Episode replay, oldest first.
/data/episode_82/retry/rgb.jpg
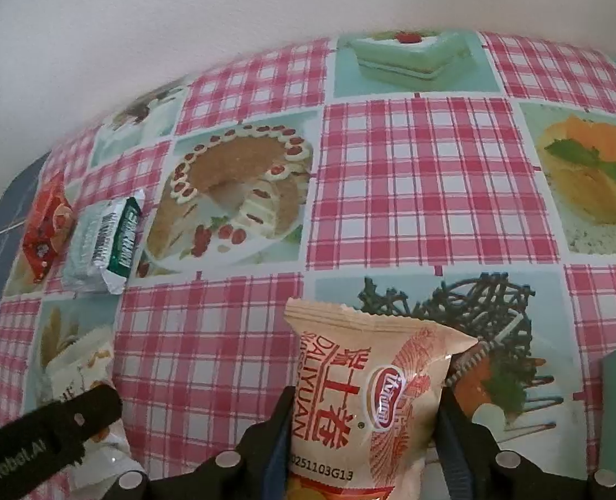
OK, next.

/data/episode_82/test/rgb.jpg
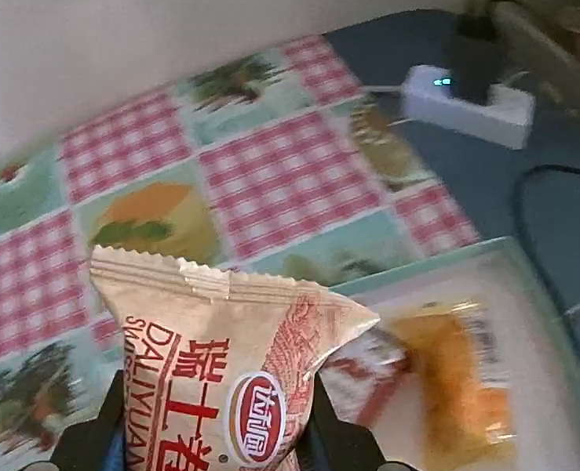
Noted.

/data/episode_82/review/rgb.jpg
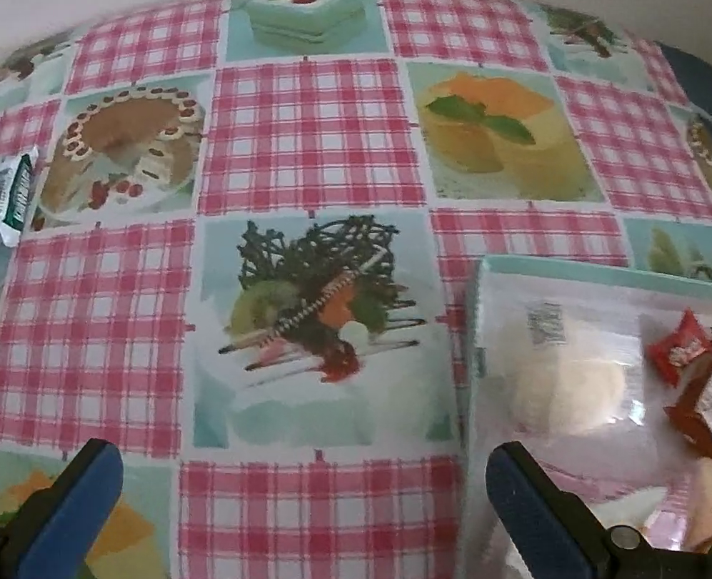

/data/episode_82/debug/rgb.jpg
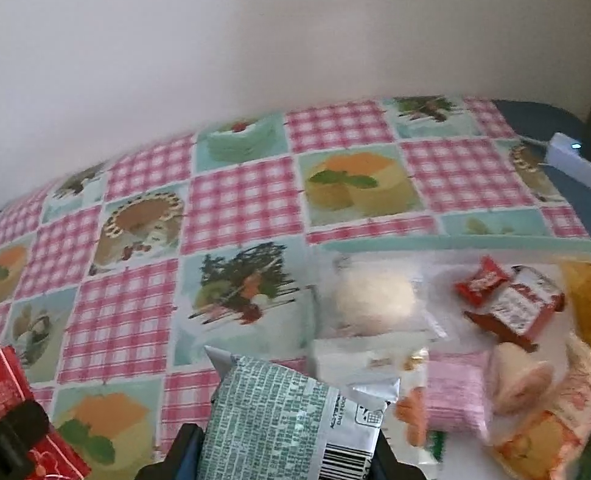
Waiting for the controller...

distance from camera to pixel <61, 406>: 10 inches
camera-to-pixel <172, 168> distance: 18 inches
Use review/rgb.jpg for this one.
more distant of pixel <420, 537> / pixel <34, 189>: pixel <34, 189>
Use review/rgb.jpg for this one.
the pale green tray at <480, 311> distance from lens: 7 inches
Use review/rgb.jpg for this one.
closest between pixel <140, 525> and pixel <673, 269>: pixel <140, 525>
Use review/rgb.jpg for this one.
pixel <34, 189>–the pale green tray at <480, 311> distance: 11 inches
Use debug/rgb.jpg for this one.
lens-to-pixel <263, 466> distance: 3 inches
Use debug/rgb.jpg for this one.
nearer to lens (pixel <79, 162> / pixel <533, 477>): pixel <533, 477>
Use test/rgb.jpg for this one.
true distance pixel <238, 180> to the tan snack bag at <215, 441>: 13 inches
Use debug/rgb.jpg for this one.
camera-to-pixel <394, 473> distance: 3 inches
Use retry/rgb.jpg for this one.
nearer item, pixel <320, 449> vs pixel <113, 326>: pixel <320, 449>
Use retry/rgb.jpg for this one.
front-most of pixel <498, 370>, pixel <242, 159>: pixel <498, 370>
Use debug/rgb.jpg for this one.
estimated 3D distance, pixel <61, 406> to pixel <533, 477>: 14 inches
